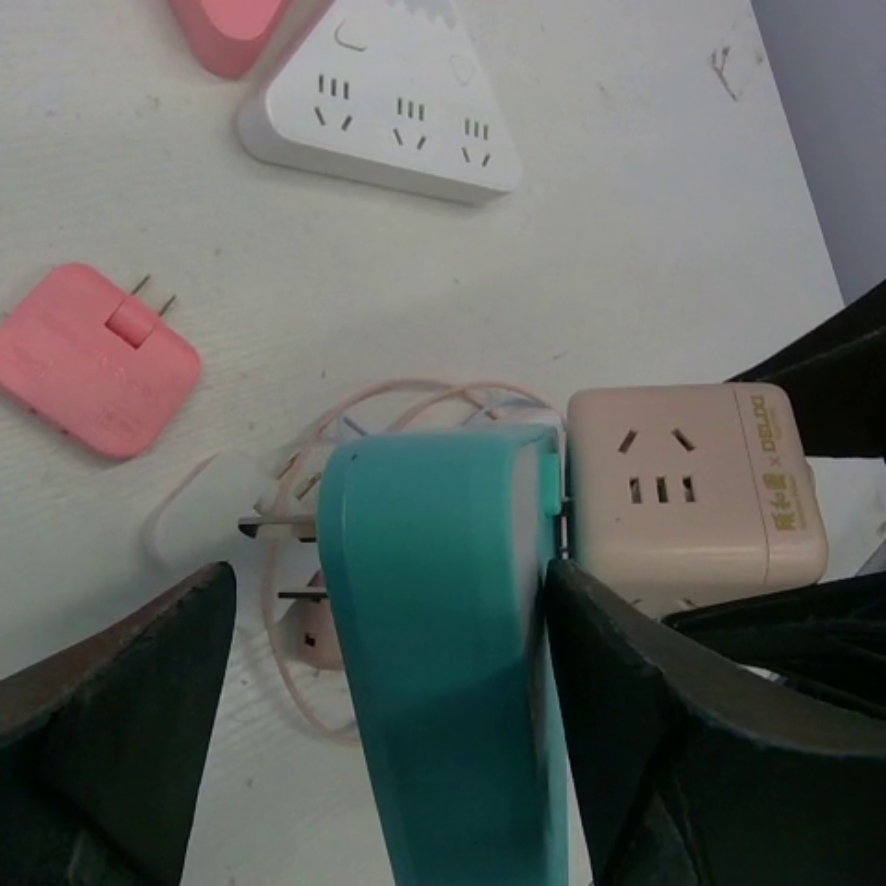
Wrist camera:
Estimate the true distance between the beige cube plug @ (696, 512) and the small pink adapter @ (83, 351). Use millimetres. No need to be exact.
Somewhere around 214 mm.
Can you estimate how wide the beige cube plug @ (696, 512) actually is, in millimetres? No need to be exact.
Approximately 58 mm.
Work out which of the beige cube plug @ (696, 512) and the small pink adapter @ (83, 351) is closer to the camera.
The beige cube plug, I think.
